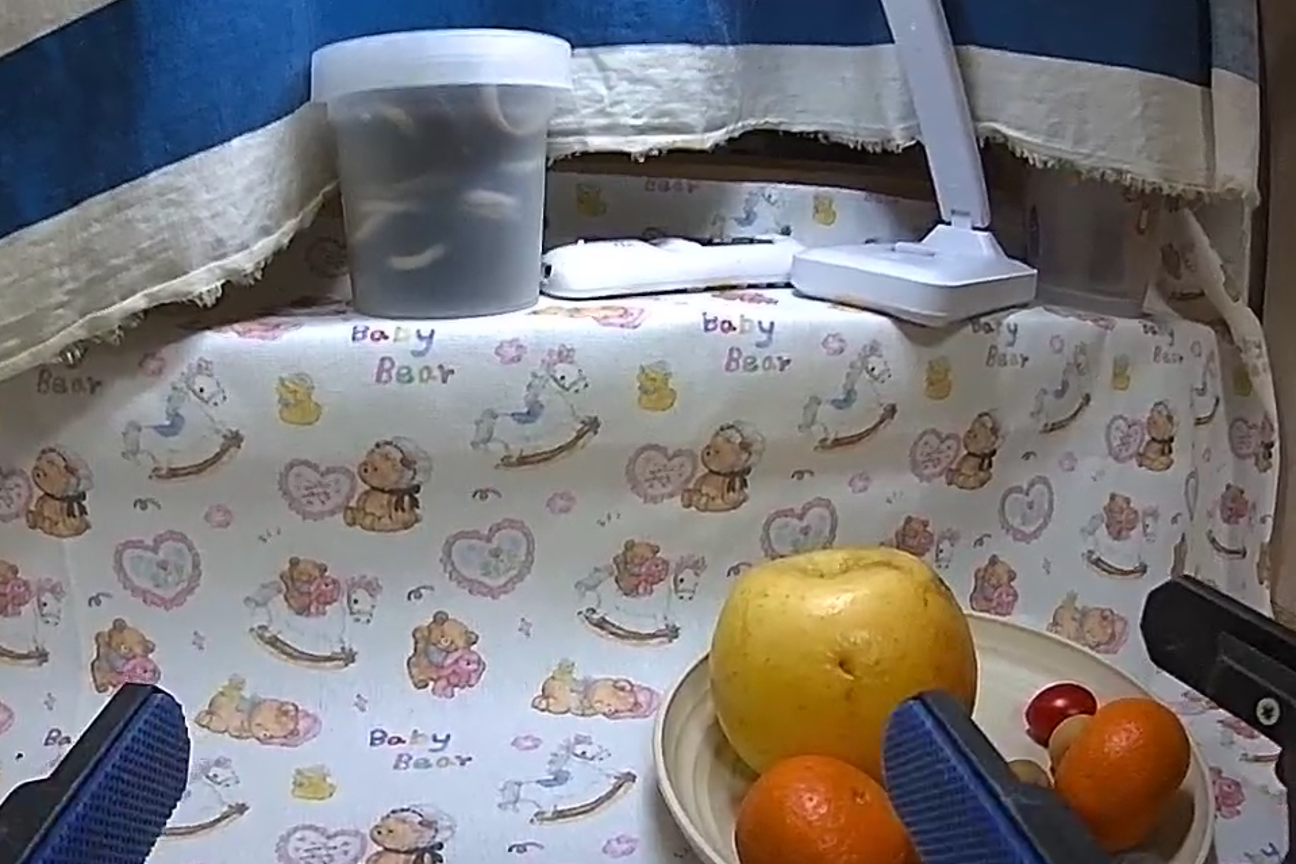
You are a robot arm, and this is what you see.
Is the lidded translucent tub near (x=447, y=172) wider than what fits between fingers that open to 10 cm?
No.
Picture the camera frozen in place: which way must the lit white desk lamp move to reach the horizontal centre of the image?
Left.
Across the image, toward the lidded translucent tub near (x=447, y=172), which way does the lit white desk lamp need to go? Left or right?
Left.
